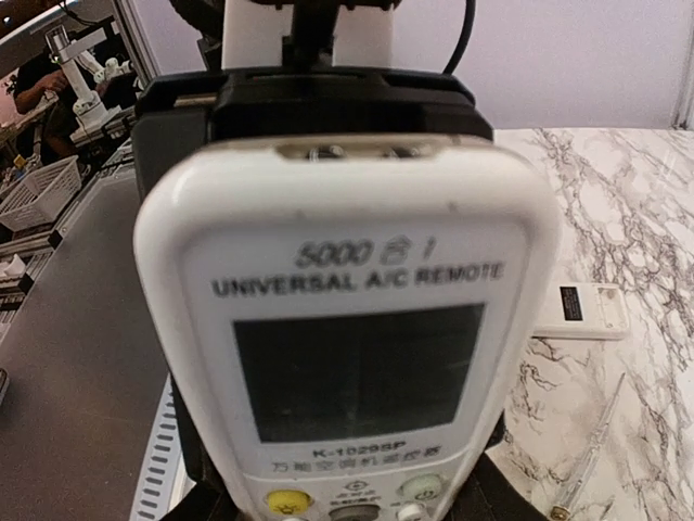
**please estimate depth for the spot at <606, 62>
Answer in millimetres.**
489 millimetres

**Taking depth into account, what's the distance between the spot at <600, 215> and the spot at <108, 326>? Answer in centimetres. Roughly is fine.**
61 centimetres

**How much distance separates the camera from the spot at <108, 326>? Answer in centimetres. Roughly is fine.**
39 centimetres

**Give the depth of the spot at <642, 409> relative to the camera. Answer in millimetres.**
215 millimetres

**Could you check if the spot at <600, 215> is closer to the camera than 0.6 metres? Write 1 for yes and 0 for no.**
1

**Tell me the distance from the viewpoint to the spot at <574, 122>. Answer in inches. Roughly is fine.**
23 inches

